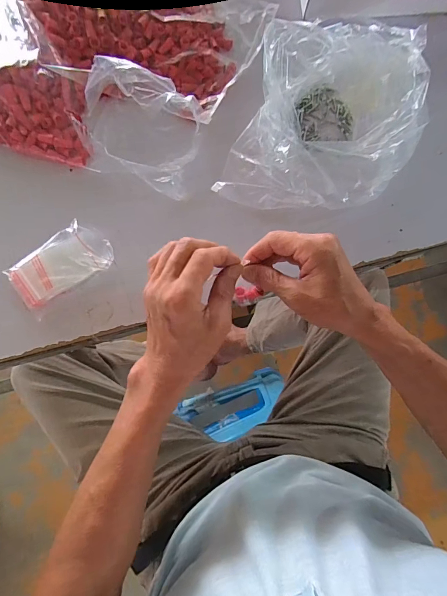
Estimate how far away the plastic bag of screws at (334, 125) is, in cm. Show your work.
Edges: (212, 189), (425, 26)
Actual size ≈ 32.4 cm
Size in the image = √((425 − 212)² + (189 − 26)²) = 268 px
Focal length ≈ 340 px
Distance from the camera = focal length × actual size ÷ size in the image = 340 × 32.4 ÷ 268 = 41.1 cm
